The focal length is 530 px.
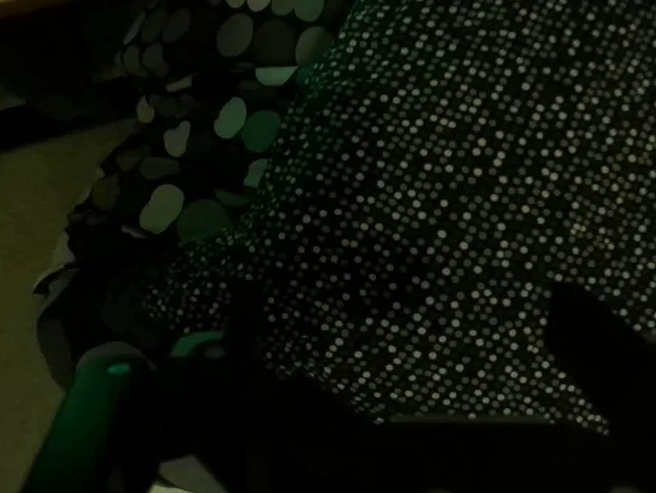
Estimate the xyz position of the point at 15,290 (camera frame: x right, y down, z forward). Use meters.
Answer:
(-0.695, 0.098, 1.143)

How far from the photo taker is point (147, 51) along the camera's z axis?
0.589 metres

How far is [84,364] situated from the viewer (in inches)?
18.30

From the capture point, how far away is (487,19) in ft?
1.075

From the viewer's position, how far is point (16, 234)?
113.6 cm

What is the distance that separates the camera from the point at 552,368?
335 millimetres

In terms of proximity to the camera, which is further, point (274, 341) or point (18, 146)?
point (18, 146)

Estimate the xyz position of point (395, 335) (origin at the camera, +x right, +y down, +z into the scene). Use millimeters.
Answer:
(41, 55, 325)

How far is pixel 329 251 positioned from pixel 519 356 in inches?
5.26

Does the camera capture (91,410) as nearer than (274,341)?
Yes

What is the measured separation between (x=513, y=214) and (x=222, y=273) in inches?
7.35

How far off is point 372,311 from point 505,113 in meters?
0.145

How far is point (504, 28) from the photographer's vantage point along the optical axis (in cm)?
32.7

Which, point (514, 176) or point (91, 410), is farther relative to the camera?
point (514, 176)

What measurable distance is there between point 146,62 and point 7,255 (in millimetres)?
775

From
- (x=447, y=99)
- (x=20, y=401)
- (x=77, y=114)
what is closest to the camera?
(x=447, y=99)

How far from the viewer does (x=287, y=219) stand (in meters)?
0.330

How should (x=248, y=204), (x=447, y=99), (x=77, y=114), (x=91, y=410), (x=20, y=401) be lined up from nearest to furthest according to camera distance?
(x=91, y=410) < (x=447, y=99) < (x=248, y=204) < (x=77, y=114) < (x=20, y=401)

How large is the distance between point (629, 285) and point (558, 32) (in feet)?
0.533

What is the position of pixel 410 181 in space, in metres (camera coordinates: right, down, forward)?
(0.050, -0.040, 0.324)

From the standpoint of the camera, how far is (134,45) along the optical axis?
611 millimetres

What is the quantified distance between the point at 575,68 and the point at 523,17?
0.045 m

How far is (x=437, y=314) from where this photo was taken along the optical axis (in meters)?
0.324
